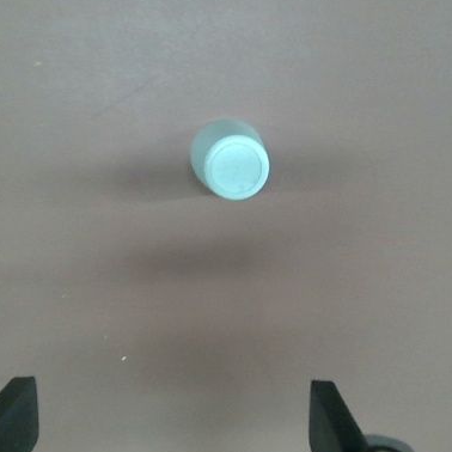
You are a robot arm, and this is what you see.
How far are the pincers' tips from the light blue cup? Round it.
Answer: That's about 26 cm.
